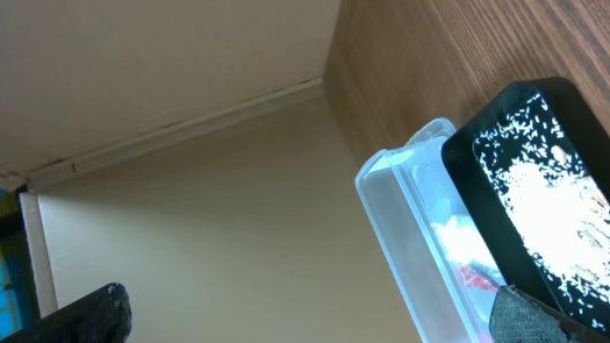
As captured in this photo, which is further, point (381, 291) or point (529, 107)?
point (381, 291)

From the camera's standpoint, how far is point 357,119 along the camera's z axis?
2.747ft

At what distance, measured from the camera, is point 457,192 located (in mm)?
517

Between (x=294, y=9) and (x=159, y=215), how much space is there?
526mm

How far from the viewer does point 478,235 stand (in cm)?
49.1

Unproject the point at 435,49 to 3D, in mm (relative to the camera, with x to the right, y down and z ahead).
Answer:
(174, -163, 496)

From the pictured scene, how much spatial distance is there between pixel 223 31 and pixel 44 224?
0.58m

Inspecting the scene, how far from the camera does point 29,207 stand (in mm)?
827

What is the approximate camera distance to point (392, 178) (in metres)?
0.62

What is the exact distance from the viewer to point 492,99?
16.00 inches

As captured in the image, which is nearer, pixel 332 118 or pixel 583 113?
pixel 583 113

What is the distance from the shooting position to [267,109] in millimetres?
940

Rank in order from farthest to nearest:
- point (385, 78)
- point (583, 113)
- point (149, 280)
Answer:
point (149, 280) > point (385, 78) > point (583, 113)

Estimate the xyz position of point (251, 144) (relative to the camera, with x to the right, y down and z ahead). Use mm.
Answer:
(-128, -65, 911)

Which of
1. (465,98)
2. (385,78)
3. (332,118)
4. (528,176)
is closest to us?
(528,176)

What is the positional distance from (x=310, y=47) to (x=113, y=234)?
1.955 ft

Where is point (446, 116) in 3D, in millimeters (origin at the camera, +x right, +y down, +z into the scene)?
(198, -76, 520)

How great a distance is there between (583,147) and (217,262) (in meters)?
0.70

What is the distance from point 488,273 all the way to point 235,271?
1.726 feet

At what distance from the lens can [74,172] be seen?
84.2 cm

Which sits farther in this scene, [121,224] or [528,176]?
[121,224]

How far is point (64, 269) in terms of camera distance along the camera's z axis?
805 millimetres

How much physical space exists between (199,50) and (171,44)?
0.192 ft
